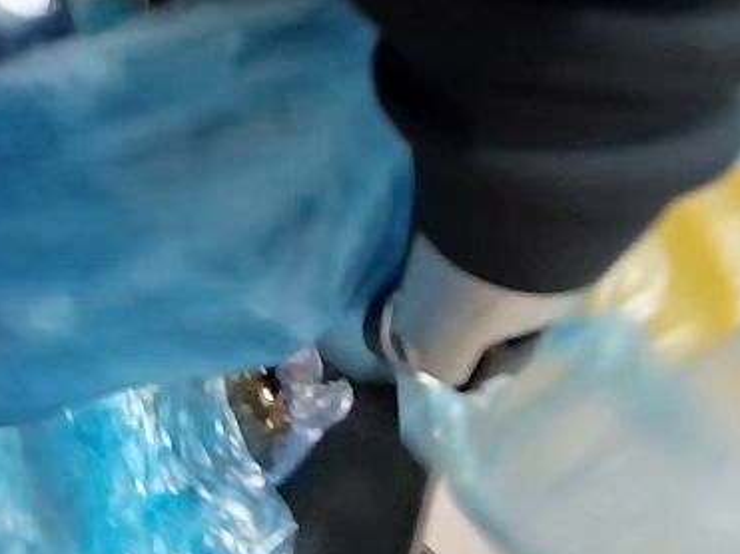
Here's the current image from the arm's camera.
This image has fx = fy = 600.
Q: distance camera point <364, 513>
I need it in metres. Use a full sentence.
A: Looking through the camera, point <364, 513> is about 0.315m away.
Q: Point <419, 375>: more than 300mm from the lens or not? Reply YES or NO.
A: NO
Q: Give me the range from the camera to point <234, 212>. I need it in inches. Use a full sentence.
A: Along the camera's viewing axis, point <234, 212> is 4.2in out.
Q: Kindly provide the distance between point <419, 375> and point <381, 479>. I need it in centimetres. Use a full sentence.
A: Measured point to point, point <419, 375> and point <381, 479> are 22.7cm apart.
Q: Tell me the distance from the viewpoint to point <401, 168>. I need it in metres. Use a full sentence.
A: The distance from the camera to point <401, 168> is 0.102m.
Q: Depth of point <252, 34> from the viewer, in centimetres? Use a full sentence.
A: From the viewpoint of this photo, point <252, 34> is 10.1cm away.
